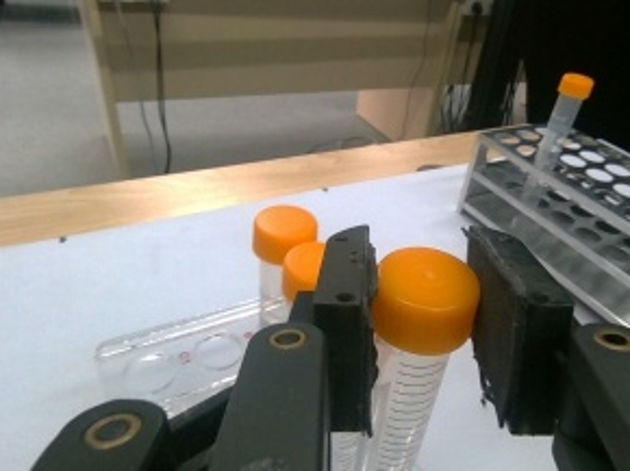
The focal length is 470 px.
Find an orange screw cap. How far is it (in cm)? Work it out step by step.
Pixel: (303, 261)
Endpoints: (292, 301), (307, 244)
Span in pixels = sqrt((307 - 292)^2 + (301 - 244)^2) = 59 px
Physical span: about 1.8 cm
Depth = focal length * physical span / span in pixels = 470 * 1.8 / 59 = 14.3 cm
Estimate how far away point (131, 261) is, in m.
0.307
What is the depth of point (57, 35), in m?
2.851
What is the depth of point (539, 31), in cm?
138.3
